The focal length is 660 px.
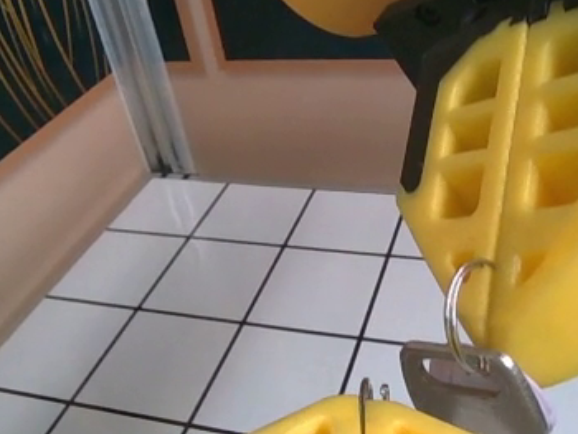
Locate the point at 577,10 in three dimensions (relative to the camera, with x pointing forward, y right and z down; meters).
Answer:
(0.112, 0.052, -0.037)

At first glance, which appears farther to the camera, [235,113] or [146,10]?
[235,113]

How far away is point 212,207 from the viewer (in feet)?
2.272

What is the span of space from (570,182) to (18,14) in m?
0.610

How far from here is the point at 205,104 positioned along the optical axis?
773mm

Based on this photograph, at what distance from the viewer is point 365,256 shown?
58.7 centimetres

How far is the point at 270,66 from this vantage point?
715mm

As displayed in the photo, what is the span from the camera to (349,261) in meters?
0.586

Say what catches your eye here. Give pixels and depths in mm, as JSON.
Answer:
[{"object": "key", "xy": [478, 395], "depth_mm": 102}]

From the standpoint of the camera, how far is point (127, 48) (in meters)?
0.733

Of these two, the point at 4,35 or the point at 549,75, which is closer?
the point at 549,75

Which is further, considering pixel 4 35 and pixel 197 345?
pixel 4 35

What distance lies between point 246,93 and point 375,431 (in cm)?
68.6

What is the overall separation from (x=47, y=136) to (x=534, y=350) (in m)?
0.629

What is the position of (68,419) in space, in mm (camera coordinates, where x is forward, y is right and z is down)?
(497, -160, 148)

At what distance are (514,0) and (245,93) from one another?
2.053 feet

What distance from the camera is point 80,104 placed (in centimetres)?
69.7

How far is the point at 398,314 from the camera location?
20.58 inches
